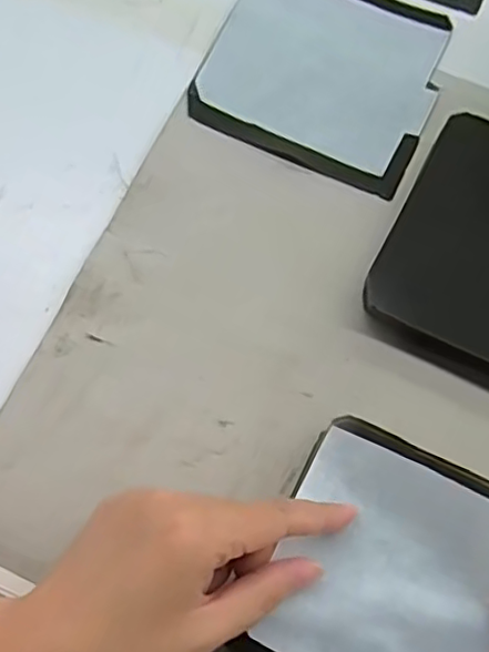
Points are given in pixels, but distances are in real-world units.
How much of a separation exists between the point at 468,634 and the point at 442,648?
0.012 m

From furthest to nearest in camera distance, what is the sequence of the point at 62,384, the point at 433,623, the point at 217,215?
the point at 217,215 > the point at 62,384 > the point at 433,623

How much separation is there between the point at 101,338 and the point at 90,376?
0.074 feet

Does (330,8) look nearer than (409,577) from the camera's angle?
No

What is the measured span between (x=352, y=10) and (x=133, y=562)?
14.12 inches

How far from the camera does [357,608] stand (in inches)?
11.11

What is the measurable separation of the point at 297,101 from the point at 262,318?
0.451ft

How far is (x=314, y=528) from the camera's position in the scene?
27.8 centimetres

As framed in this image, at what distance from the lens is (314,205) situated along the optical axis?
15.62 inches

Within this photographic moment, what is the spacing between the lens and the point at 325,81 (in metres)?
0.425

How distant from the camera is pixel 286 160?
0.412 meters

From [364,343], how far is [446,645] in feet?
0.521

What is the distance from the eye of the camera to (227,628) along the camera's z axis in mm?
259

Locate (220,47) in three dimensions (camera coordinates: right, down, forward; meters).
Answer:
(-0.015, -0.164, 0.433)

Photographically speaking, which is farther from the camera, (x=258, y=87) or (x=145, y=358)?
(x=258, y=87)

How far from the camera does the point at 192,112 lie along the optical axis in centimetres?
41.7

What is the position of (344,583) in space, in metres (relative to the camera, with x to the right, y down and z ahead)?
(0.044, 0.115, 0.287)

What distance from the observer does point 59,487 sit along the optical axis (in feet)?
1.094

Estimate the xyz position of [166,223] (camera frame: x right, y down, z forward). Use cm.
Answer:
(-4.4, -5.6, 39.1)

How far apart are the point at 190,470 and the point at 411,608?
12.8 centimetres

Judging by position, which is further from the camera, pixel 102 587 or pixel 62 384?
pixel 62 384

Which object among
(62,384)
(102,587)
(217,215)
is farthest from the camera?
(217,215)

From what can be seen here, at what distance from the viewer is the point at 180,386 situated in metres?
0.361
